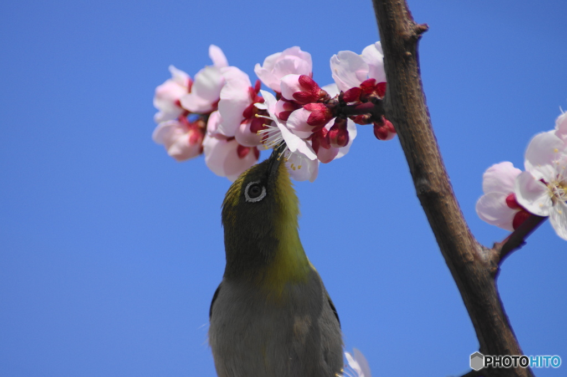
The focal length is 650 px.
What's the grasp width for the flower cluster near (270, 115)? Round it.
approximately 0.04 m
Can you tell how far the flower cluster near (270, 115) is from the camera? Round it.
approximately 0.19 m
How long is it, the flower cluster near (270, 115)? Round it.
approximately 0.07 m
